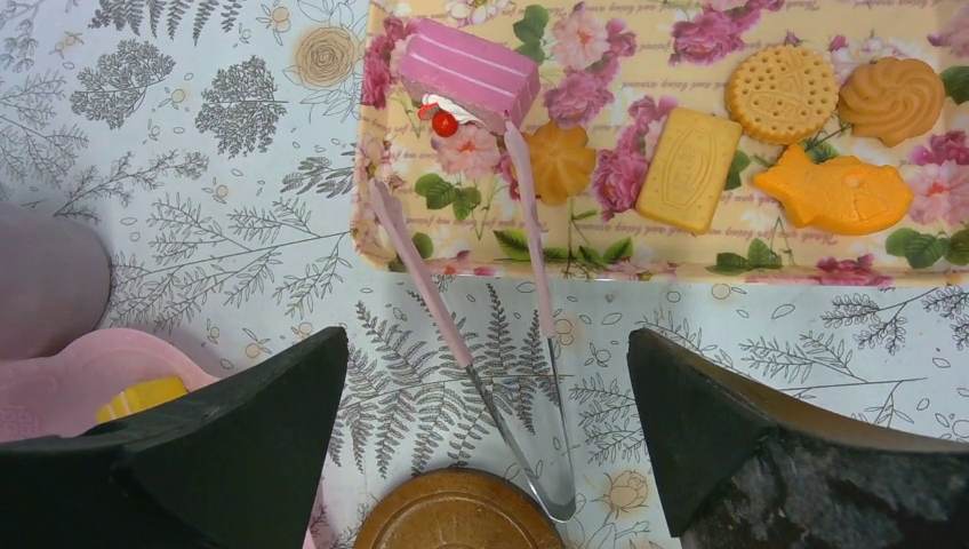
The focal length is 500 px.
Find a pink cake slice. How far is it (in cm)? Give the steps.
Pixel: (458, 68)
Endpoints: (406, 52), (532, 102)
Apparent size = sqrt((532 - 406)^2 + (102 - 52)^2) = 136 px
Physical size ≈ 6.8 cm
Distance from the camera = focal length * physical size / apparent size = 500 * 6.8 / 136 = 25.0 cm
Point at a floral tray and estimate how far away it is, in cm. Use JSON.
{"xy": [637, 57], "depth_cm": 25.3}
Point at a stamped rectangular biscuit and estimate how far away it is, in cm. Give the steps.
Pixel: (678, 200)
Endpoints: (670, 223), (707, 115)
Apparent size = sqrt((707 - 670)^2 + (223 - 115)^2) = 114 px
Physical size ≈ 5.6 cm
Distance from the camera = focal length * physical size / apparent size = 500 * 5.6 / 114 = 24.6 cm
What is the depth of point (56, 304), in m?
0.262
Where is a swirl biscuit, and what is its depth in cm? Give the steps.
Pixel: (893, 92)
Endpoints: (879, 138), (904, 59)
Apparent size = sqrt((904 - 879)^2 + (138 - 59)^2) = 83 px
Physical size ≈ 3.8 cm
Distance from the camera = focal length * physical size / apparent size = 500 * 3.8 / 83 = 22.9 cm
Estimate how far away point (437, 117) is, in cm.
25.0
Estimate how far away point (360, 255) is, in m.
0.251
